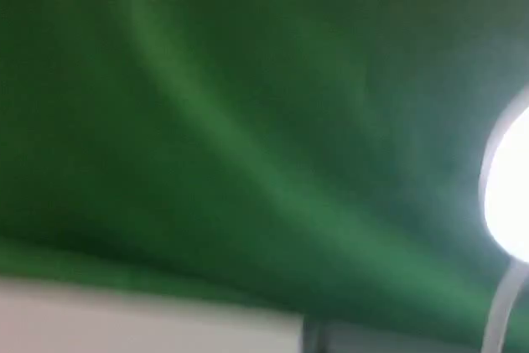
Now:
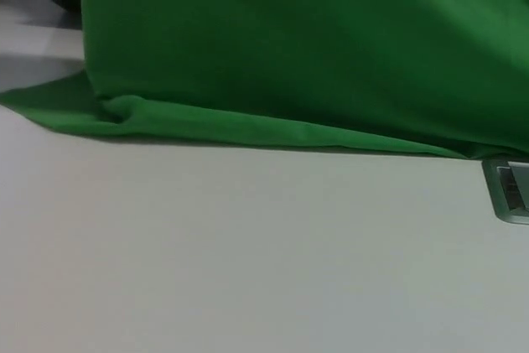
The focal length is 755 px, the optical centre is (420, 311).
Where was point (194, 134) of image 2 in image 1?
[13, 269]
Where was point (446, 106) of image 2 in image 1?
[274, 270]
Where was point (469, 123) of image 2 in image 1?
[295, 288]
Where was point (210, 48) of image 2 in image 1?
[42, 184]
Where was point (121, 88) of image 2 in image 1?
out of view
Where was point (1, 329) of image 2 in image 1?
out of view
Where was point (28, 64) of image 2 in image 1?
out of view
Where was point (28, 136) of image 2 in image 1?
out of view
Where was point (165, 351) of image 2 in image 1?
out of view
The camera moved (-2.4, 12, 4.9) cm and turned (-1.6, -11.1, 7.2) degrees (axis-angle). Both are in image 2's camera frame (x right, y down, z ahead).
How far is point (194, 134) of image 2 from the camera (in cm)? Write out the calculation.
Match in image 1: (13, 269)
Lens distortion: small
Corrected for the turn = (13, 269) rotated by (1.6, 11.1, -7.2) degrees = (182, 291)
Shift in y = 291 - 134 = 157 px
Pixels from centre = 291 - 311 = -20 px
Depth = (focal length × move down - pixels from centre × move ahead) / shift = (755 × 12 - (-20) × 4.9) / 157 = (9060 - (-98)) / 157 = 9158 / 157 = 58.3 cm
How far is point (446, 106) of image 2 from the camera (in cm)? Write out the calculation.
Match in image 1: (274, 270)
Lens distortion: small
Corrected for the turn = (274, 270) rotated by (1.6, 11.1, -7.2) degrees = (416, 259)
Shift in y = 259 - 106 = 153 px
Pixels from centre = 259 - 311 = -52 px
Depth = (focal length × move down - pixels from centre × move ahead) / shift = (755 × 12 - (-52) × 4.9) / 153 = (9060 - (-254.8)) / 153 = 9314.8 / 153 = 60.9 cm
